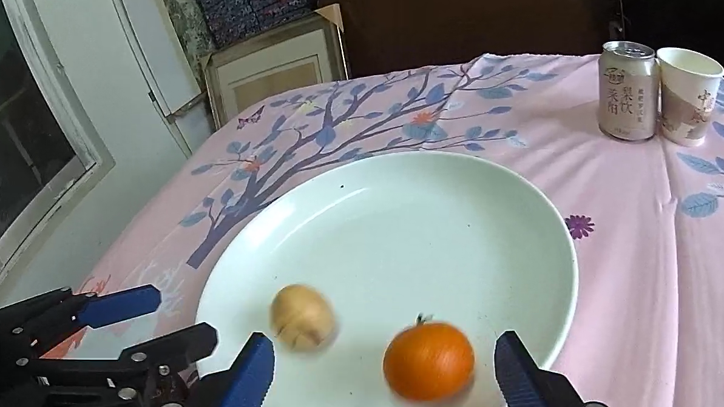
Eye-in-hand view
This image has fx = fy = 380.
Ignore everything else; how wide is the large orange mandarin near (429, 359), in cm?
Probably around 4.5 centimetres.
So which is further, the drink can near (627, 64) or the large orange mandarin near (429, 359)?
I'd go with the drink can.
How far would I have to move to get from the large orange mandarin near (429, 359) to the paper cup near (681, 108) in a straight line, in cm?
It's about 32.5 centimetres.
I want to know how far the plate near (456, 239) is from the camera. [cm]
Looks like 26.8 centimetres.
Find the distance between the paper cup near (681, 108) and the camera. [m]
Maybe 0.253 metres.
